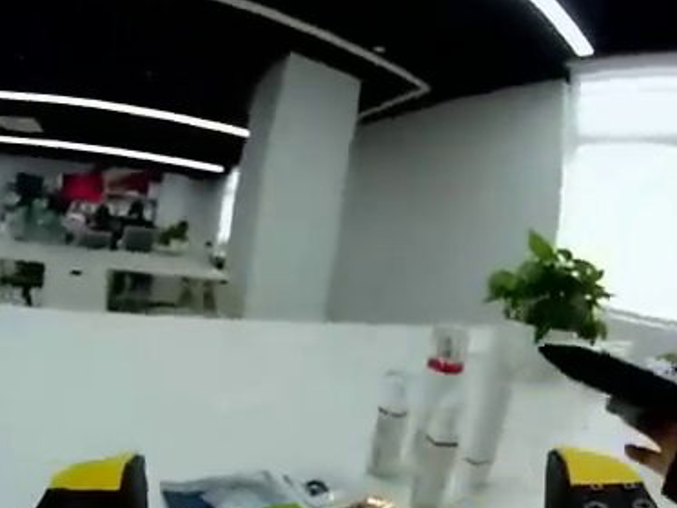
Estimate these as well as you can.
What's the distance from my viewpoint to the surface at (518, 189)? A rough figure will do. 2.4 metres or so.
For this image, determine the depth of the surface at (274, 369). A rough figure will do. 0.7 metres.
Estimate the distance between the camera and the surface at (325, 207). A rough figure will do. Depth: 3.1 metres.
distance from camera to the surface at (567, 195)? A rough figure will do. About 2.2 metres.
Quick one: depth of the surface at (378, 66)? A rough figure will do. It's about 2.9 metres away.
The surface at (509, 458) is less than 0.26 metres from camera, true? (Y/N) N
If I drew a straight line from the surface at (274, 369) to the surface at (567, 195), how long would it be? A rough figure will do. Around 2.3 metres.
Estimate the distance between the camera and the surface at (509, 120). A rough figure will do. Its depth is about 2.5 metres.
